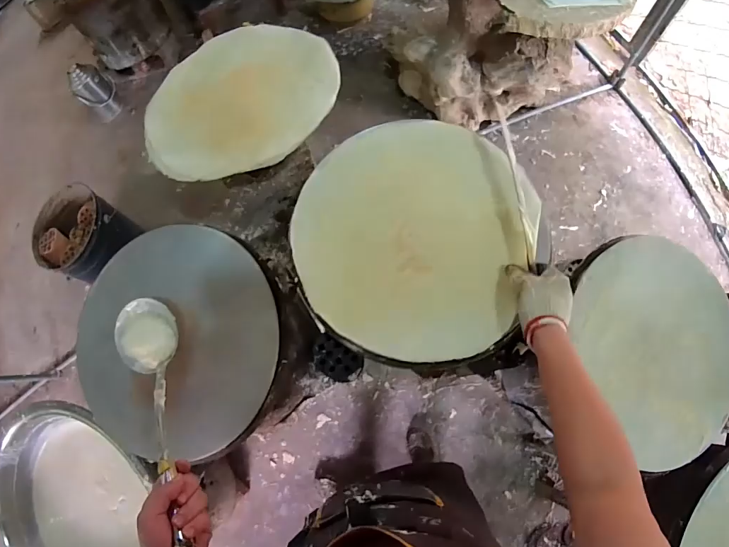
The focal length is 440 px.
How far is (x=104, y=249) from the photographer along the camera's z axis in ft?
3.919

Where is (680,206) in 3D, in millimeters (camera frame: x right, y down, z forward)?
(1415, -355, 1568)

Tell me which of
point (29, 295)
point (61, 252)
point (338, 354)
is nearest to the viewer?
point (338, 354)

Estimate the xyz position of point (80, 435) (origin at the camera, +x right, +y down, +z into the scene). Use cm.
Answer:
(-62.6, 32.9, 75.1)

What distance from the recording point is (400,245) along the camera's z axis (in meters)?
0.636

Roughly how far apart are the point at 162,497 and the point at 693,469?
0.871 metres

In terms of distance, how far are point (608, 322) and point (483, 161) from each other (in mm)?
323

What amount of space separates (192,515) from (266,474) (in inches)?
44.56

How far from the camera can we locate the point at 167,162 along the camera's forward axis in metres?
0.736

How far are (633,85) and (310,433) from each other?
2.222 m

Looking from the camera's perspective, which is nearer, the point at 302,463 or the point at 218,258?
the point at 218,258

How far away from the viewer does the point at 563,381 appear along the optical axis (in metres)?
0.439

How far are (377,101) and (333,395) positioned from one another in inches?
46.63

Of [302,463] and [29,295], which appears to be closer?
[302,463]

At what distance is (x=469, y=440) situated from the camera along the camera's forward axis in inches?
53.12

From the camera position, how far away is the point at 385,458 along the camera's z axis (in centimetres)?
133.7

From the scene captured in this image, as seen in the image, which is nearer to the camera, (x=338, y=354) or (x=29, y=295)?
(x=338, y=354)

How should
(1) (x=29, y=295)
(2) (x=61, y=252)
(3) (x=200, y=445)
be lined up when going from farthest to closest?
1. (1) (x=29, y=295)
2. (2) (x=61, y=252)
3. (3) (x=200, y=445)

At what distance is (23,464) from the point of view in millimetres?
769

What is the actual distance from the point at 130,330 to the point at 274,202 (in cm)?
58.3

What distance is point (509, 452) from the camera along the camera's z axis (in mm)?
1322

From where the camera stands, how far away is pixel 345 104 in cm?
173.3

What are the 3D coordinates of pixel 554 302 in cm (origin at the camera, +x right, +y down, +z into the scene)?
(24.4, 3.2, 51.9)
